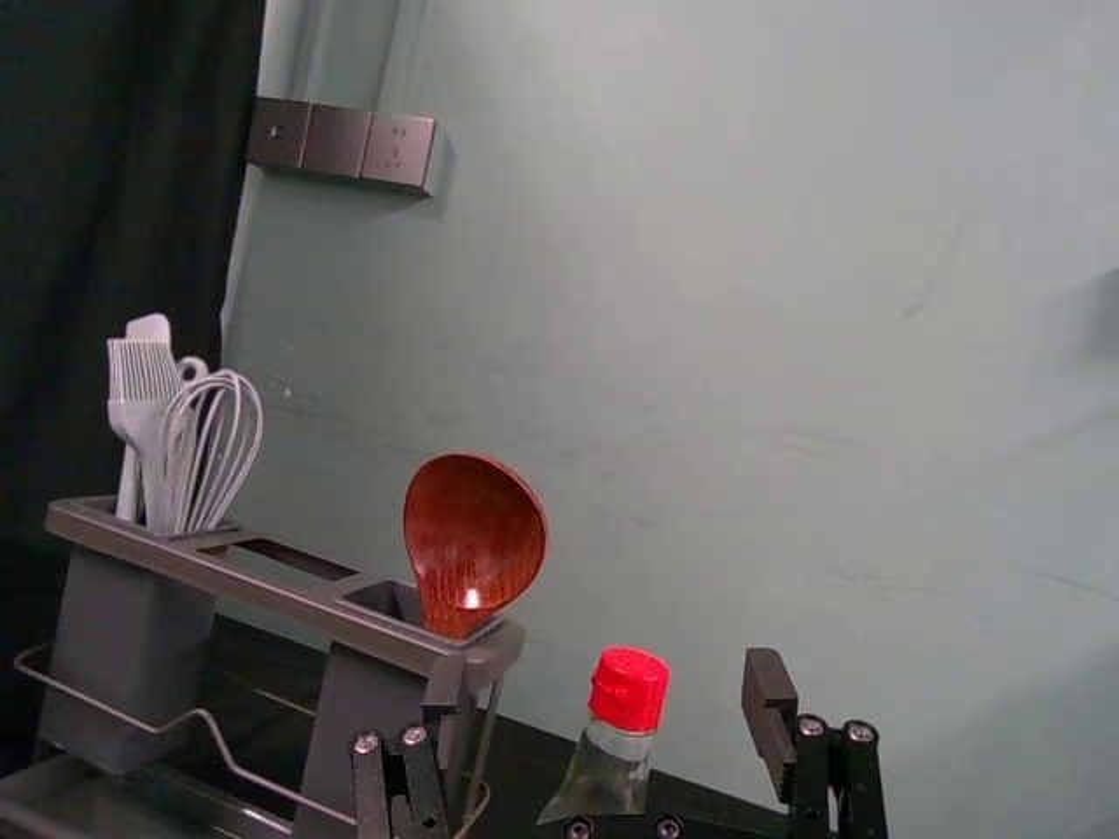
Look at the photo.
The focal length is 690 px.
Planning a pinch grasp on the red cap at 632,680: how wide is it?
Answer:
1.1 inches
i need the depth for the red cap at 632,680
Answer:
10.2 inches
